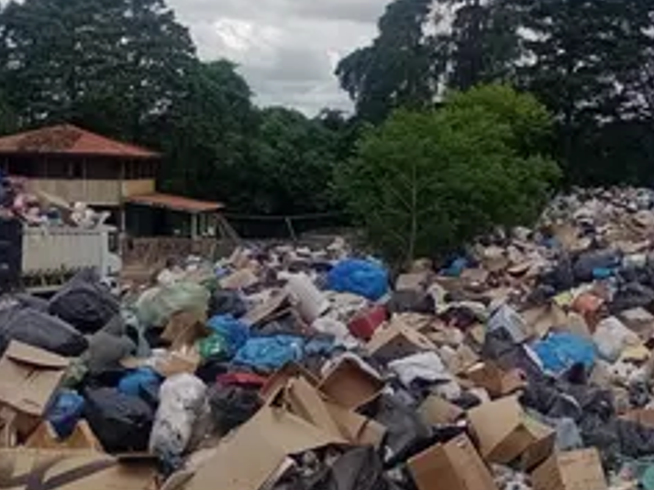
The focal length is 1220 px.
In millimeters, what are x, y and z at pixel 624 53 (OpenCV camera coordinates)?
(7688, -4926, 30977)

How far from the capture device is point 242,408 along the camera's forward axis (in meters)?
5.25

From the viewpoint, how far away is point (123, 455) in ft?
16.5

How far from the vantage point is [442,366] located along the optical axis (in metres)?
6.22

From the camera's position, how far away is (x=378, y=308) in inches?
341

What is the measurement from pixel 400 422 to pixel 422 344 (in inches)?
76.9

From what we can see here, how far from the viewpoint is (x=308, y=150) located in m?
28.2

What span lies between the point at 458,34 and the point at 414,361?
2739cm

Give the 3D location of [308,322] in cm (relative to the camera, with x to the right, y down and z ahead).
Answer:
(-11, 50, 788)

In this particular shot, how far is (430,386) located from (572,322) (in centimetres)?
307

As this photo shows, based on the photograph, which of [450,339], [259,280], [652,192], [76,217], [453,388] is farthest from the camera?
[652,192]

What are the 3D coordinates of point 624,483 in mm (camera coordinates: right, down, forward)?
(1262, 1005, 5111)

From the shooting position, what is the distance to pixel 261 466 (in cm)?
458

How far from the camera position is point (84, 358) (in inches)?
233

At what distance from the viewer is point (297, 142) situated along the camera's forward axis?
1123 inches

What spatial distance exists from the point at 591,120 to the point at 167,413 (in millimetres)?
27207

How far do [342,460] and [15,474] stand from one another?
123 cm

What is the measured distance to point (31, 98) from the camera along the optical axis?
2898 cm

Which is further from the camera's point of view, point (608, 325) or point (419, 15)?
point (419, 15)

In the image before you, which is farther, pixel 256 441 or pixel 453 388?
pixel 453 388

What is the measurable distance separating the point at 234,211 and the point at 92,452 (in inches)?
874

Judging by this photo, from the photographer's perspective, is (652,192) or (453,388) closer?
(453,388)

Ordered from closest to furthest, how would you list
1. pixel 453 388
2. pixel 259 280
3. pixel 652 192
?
1. pixel 453 388
2. pixel 259 280
3. pixel 652 192
